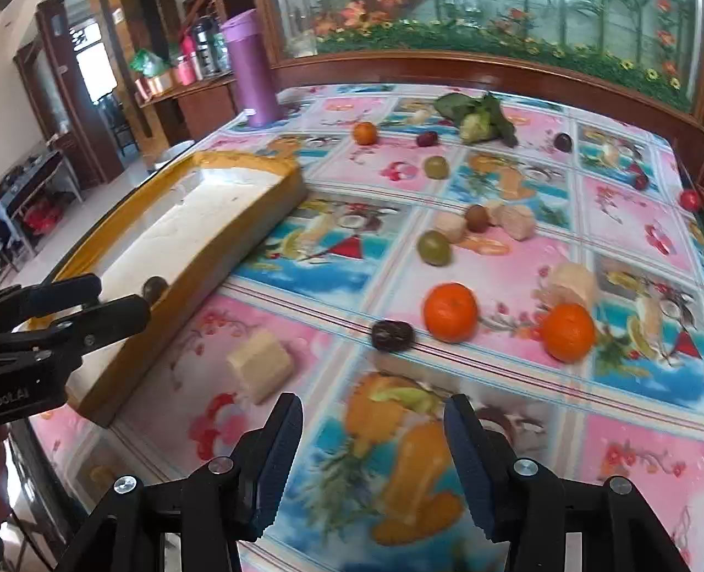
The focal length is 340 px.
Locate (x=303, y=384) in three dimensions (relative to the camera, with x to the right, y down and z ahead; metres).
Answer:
(-0.029, 0.059, 0.195)

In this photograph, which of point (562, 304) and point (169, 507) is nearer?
point (169, 507)

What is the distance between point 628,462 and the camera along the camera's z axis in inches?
4.81

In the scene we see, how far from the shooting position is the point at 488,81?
3.248 ft

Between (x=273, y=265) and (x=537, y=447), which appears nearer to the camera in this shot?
(x=537, y=447)

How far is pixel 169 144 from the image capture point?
1.880m

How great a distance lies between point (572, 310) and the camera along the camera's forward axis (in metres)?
0.166

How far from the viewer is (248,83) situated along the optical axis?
0.486 metres

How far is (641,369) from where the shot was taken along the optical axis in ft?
0.517

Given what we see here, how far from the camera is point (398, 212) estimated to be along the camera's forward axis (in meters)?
0.295

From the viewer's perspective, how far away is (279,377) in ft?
0.619

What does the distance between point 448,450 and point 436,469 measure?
1.2cm

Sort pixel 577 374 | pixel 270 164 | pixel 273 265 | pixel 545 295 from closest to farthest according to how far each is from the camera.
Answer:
pixel 577 374, pixel 545 295, pixel 273 265, pixel 270 164

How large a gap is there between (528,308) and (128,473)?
29.2 centimetres

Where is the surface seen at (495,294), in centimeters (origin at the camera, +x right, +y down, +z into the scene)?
(9.9, 0.5, 21.9)

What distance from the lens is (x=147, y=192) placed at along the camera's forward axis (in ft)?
1.120

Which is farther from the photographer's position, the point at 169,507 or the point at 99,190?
the point at 99,190

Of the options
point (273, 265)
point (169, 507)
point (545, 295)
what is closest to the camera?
point (169, 507)

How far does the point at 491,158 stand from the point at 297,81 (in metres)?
1.306

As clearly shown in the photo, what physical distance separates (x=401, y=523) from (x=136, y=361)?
201mm

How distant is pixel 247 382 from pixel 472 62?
1262 millimetres

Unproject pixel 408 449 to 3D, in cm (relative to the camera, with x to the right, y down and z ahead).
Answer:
(2.9, 8.4, 15.9)

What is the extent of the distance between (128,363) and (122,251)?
7.91 inches
